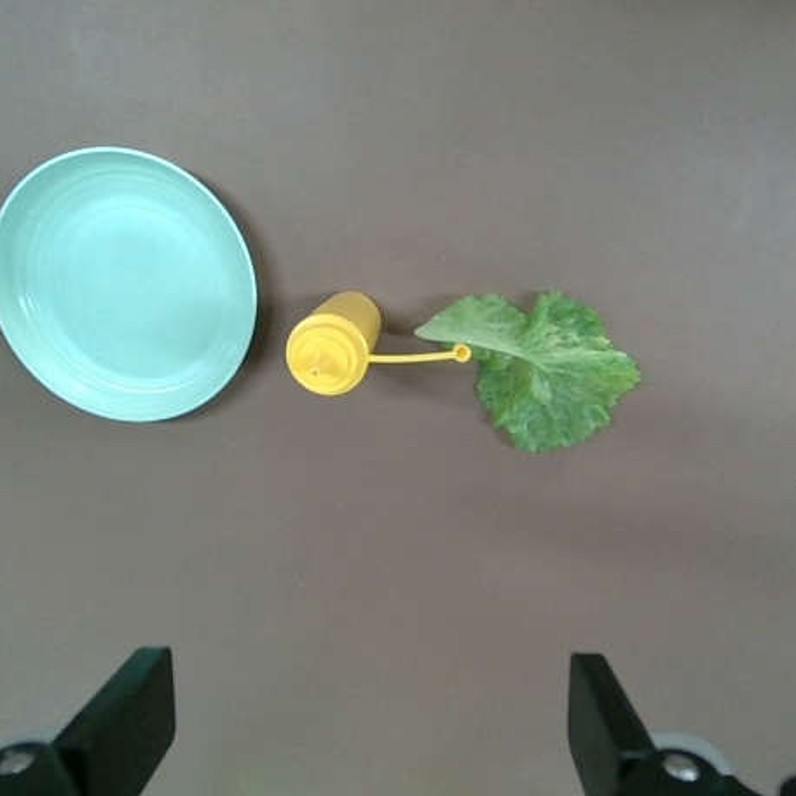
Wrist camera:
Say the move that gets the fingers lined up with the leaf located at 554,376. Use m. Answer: Right: 0.115m and up: 0.053m.
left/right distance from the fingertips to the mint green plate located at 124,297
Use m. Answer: Left: 0.213m.
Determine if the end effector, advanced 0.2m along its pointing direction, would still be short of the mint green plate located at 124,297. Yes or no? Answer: Yes.
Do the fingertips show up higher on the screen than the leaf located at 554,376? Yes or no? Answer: No.
